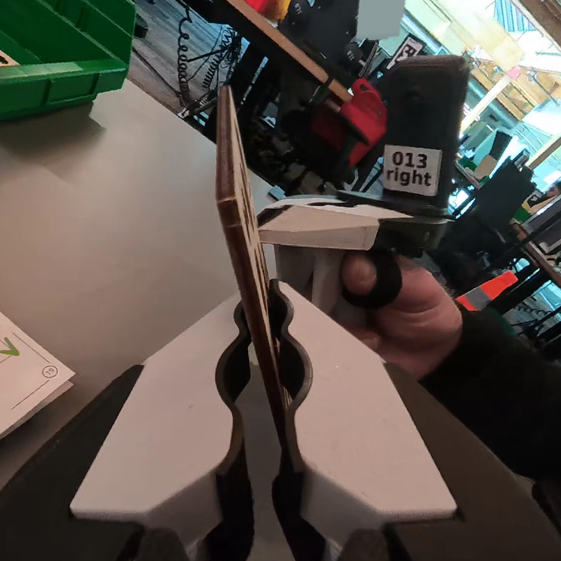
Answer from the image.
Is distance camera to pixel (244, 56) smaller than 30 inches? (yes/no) no
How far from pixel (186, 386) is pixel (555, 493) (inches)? 14.0 inches
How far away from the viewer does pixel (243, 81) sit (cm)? 159.0 centimeters
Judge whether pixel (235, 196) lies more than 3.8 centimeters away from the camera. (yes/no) yes
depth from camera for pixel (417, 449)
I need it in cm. 7.1 centimeters
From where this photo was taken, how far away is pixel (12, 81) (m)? 0.289 meters
